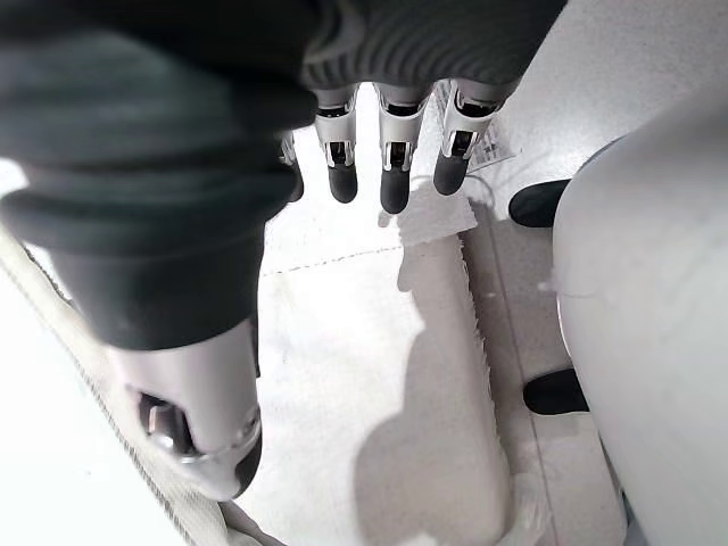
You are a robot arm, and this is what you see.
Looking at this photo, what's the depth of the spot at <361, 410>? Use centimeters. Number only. 42
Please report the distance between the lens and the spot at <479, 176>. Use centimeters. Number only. 58
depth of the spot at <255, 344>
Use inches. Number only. 3
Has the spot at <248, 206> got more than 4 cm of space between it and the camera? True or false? True
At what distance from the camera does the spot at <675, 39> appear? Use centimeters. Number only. 49
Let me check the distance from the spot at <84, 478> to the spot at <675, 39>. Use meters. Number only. 0.90
